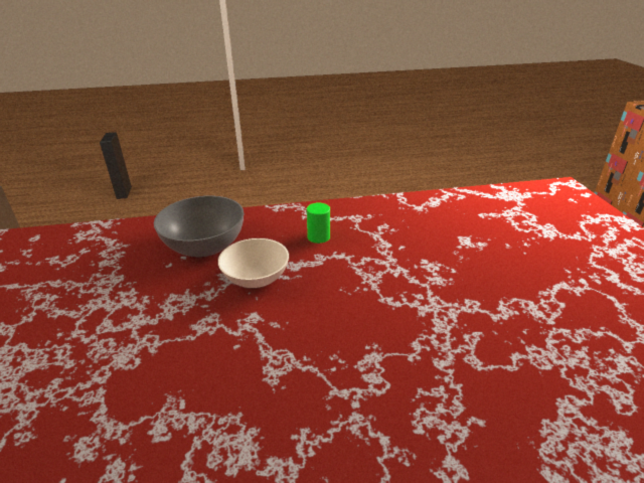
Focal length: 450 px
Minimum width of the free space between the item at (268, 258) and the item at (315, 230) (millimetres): 92 mm
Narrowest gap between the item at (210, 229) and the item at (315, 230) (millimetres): 129 mm
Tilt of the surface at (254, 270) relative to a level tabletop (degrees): 2°
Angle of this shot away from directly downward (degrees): 56°
